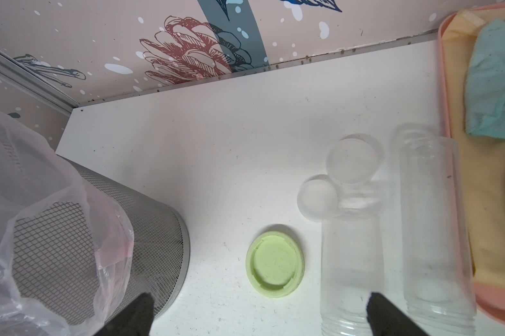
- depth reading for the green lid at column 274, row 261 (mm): 300
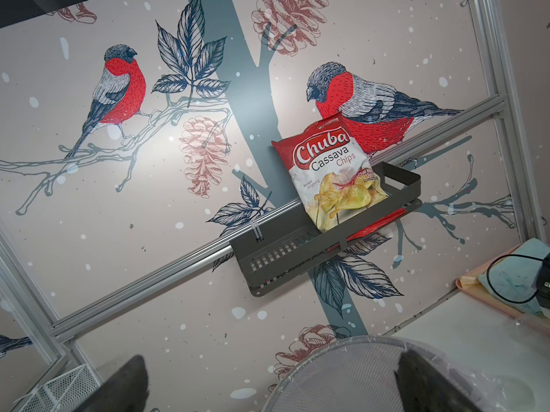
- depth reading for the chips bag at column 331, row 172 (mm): 539
